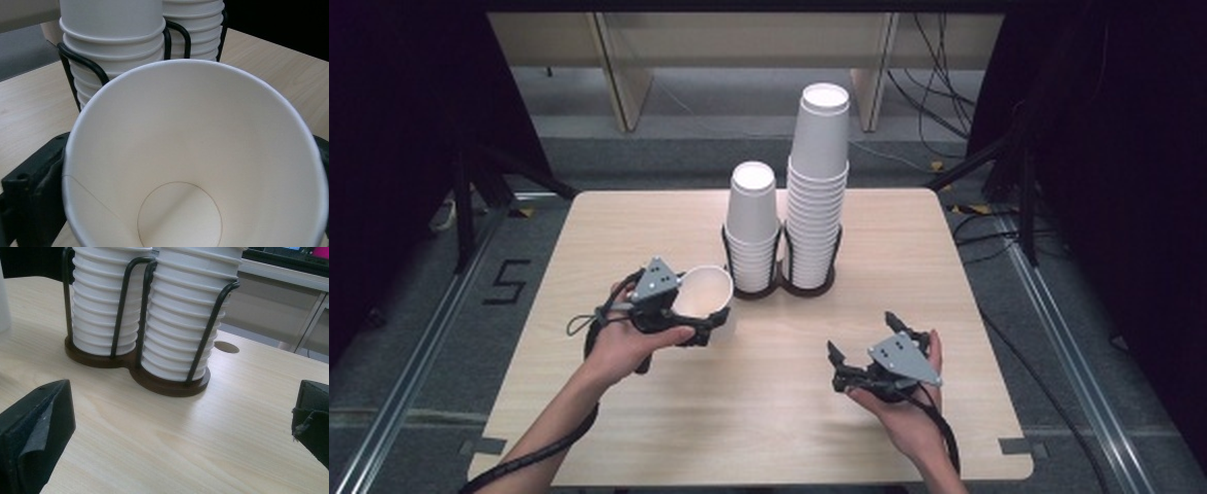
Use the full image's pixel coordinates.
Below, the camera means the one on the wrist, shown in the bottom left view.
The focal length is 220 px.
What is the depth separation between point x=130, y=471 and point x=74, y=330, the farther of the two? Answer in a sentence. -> My estimate is 11.1 centimetres.
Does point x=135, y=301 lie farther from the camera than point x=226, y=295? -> yes
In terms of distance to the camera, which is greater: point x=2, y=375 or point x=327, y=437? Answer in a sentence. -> It's point x=2, y=375.
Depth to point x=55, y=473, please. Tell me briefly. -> 15.9 centimetres, roughly.
